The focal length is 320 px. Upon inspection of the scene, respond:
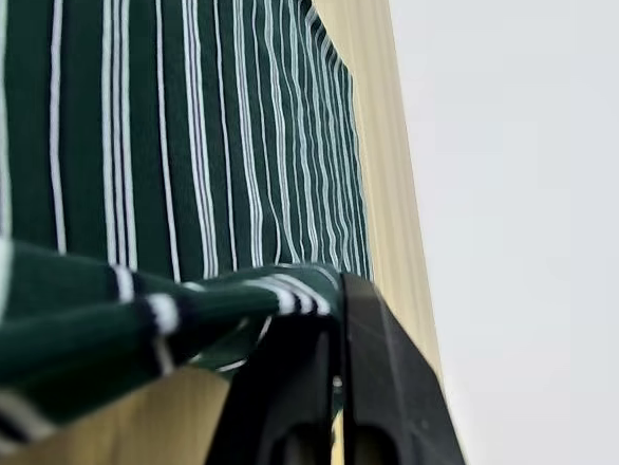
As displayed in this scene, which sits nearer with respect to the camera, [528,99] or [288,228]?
[288,228]

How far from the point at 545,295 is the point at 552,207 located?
0.143 meters

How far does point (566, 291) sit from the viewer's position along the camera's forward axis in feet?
1.682

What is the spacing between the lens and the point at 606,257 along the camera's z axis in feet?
1.613

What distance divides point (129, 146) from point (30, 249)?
0.208 ft

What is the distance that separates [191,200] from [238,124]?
65mm

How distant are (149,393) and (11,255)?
0.074 m

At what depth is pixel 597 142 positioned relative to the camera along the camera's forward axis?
0.508 m

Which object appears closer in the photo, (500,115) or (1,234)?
(1,234)

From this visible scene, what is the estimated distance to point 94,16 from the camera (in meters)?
0.125

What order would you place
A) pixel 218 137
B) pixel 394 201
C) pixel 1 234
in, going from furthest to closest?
pixel 394 201
pixel 218 137
pixel 1 234

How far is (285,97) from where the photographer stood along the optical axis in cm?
24.9

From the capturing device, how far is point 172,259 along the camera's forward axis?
0.132 metres

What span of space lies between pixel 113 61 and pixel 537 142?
61.6 cm

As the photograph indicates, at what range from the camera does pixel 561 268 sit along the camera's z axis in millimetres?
518

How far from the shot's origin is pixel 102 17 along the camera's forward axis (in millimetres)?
128

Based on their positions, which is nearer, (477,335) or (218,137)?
(218,137)

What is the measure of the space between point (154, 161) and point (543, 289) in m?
0.608

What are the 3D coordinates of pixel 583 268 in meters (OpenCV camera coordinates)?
(0.428, 0.058, 0.504)

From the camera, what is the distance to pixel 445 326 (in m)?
0.597

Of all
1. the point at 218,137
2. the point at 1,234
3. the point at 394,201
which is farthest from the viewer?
the point at 394,201

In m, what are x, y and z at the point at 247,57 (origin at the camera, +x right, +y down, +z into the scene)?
(-0.039, -0.109, 0.210)

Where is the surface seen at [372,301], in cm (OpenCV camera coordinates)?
(1.5, 1.6, 7.4)
